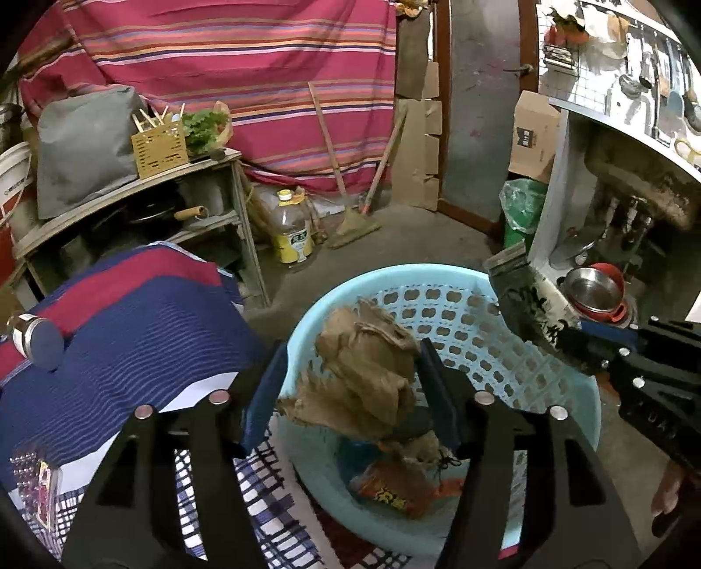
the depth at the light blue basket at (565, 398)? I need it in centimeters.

16.0

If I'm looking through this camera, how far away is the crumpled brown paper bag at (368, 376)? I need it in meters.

0.108

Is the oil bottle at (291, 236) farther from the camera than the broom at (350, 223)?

No.

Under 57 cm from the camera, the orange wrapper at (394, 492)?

Yes.

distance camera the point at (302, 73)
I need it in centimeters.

96.4

